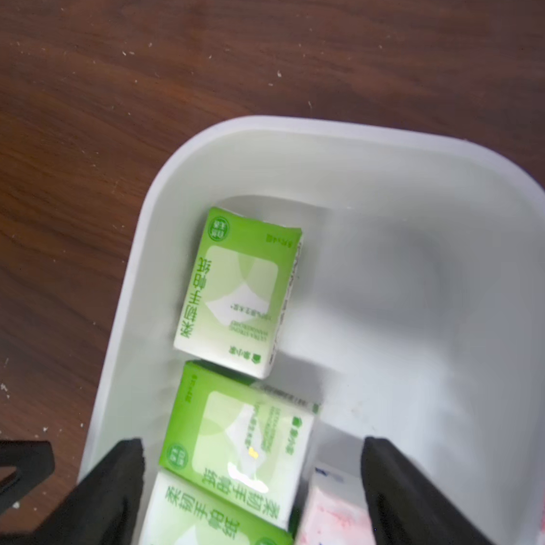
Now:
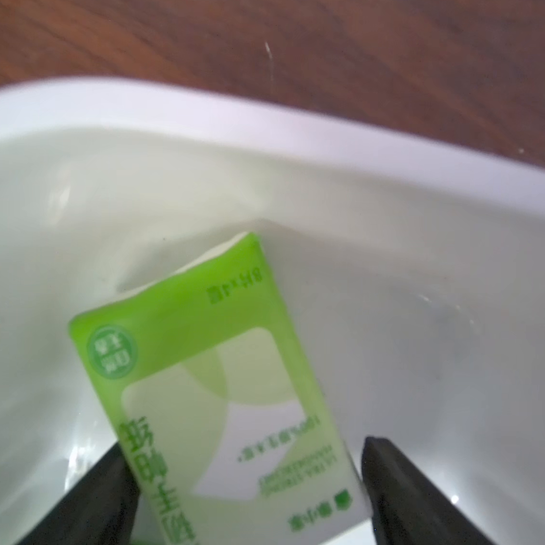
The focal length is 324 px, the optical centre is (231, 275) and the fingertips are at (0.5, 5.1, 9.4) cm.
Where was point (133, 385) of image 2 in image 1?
[216, 246]
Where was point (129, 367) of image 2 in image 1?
[220, 239]
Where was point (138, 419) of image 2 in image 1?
[208, 260]
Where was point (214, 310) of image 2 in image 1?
[264, 244]
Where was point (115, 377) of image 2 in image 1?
[213, 239]
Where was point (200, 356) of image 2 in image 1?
[247, 256]
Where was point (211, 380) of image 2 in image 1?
[244, 268]
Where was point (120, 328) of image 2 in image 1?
[227, 222]
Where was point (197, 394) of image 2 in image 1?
[235, 269]
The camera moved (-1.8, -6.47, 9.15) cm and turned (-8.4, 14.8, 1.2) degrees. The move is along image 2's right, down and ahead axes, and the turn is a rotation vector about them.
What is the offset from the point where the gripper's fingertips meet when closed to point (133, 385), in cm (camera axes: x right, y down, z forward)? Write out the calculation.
In image 1: (216, 246)
Lens distortion: small
Corrected for the turn = (216, 246) rotated by (8.4, -14.8, -1.2) degrees = (126, 196)
Disparity in y = 196 - 385 = -189 px
Pixels from centre = 196 - 275 = -79 px
Depth = (focal length · move down - pixels from centre · move ahead) / disparity = (324 · (-6.47) - (-79) · 9.15) / (-189) = (-2096.28 - (-722.85)) / (-189) = -1373.43 / (-189) = 7.3 cm
Right of the camera ≈ -2.2 cm
Down from the camera ≈ 2.3 cm
From the fingertips = (right, down, depth) - fingertips = (-2.2, 2.3, 7.3) - (0.5, 5.1, 9.4) = (-2.7, -2.8, -2.1) cm
Between the fingers? no
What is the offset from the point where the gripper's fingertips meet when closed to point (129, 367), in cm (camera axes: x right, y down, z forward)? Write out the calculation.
In image 1: (220, 239)
Lens distortion: small
Corrected for the turn = (220, 239) rotated by (8.4, -14.8, -1.2) degrees = (130, 188)
Disparity in y = 188 - 367 = -179 px
Pixels from centre = 188 - 275 = -87 px
Depth = (focal length · move down - pixels from centre · move ahead) / disparity = (324 · (-6.47) - (-87) · 9.15) / (-179) = (-2096.28 - (-796.05)) / (-179) = -1300.23 / (-179) = 7.3 cm
Right of the camera ≈ -2.3 cm
Down from the camera ≈ 1.9 cm
From the fingertips = (right, down, depth) - fingertips = (-2.3, 1.9, 7.3) - (0.5, 5.1, 9.4) = (-2.8, -3.2, -2.1) cm
Between the fingers? no
